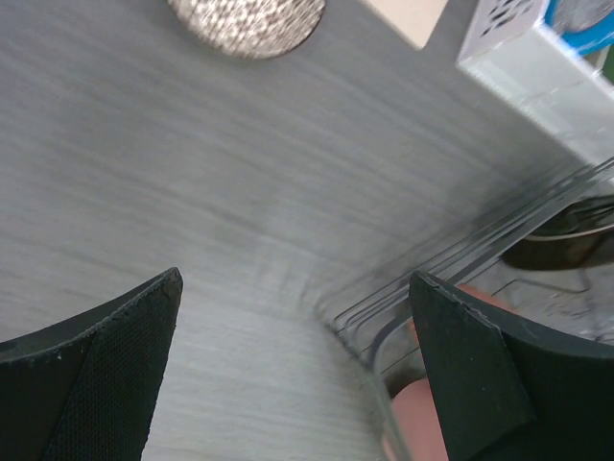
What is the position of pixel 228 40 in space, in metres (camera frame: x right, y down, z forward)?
(-0.060, -0.146, 0.285)

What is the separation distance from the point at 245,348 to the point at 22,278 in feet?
0.556

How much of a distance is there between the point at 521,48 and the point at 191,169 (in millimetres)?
301

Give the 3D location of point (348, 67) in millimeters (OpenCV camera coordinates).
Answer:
(37, -147, 336)

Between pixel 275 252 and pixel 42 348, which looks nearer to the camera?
pixel 42 348

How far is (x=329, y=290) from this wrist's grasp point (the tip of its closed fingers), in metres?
0.197

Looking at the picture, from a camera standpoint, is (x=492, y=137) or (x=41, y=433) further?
(x=492, y=137)

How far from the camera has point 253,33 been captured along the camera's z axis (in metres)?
0.291

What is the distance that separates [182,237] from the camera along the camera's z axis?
294 millimetres

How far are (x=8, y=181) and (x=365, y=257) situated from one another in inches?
11.07

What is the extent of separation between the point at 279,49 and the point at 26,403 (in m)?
0.247

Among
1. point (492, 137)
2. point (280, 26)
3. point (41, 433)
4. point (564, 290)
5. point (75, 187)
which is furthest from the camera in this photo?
point (492, 137)

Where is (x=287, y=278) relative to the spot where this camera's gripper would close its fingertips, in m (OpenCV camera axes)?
(-0.014, 0.021, 0.177)

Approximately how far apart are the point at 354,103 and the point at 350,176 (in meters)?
0.066

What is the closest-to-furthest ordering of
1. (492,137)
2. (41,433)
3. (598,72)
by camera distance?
(41,433) → (598,72) → (492,137)

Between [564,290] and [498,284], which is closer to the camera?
[564,290]

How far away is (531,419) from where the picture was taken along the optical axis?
0.073 meters

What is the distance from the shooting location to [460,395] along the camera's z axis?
10.5cm

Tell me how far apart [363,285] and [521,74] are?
25.3 cm

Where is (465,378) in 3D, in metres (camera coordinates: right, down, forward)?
(0.043, 0.040, 0.102)

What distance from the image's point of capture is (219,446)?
314 mm

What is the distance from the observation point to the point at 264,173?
1.029 ft

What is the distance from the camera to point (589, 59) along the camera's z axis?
13.14 inches

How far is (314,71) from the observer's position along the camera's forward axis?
32.4cm

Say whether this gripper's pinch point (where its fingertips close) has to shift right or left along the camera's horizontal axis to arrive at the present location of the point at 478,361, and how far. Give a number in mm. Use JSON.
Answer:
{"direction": "right", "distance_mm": 47}

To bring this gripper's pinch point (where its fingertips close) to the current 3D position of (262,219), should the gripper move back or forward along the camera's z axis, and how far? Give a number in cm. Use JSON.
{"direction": "forward", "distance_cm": 16.6}

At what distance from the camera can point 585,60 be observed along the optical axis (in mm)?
336
